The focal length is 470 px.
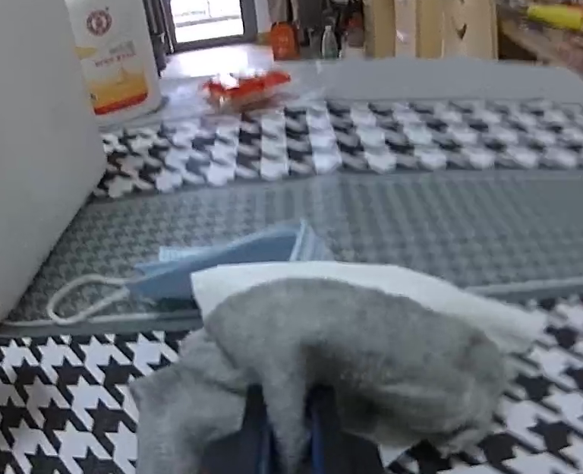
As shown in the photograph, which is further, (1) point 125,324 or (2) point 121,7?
(2) point 121,7

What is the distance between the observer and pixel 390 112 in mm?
370

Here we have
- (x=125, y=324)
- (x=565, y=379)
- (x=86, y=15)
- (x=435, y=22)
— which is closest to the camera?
(x=565, y=379)

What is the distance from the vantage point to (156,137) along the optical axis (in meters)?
0.37

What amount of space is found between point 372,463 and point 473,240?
17.4 centimetres

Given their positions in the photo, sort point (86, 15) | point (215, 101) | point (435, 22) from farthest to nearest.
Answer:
point (435, 22) → point (215, 101) → point (86, 15)

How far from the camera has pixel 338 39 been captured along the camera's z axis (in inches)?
103.58

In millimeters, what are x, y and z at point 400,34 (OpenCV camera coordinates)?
(430, -815, 1704)

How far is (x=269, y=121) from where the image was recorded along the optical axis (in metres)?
0.37

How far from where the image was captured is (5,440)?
0.506 feet

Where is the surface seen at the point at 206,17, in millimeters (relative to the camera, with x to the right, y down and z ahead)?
(-689, -1806, 3478)

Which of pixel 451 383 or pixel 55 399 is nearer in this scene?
pixel 451 383

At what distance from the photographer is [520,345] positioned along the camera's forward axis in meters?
0.17

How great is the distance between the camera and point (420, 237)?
0.24m

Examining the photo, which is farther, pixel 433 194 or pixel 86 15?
pixel 86 15

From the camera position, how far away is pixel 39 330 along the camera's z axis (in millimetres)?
205

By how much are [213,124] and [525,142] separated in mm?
249

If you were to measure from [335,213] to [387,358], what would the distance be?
0.14m

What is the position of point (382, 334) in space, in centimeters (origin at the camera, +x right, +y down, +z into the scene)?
(2.4, 2.6, 12.0)

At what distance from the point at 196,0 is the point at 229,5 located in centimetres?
27.6

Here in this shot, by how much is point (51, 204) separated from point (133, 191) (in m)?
0.06

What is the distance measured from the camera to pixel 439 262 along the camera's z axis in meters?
0.22

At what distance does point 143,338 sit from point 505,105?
13.96 inches
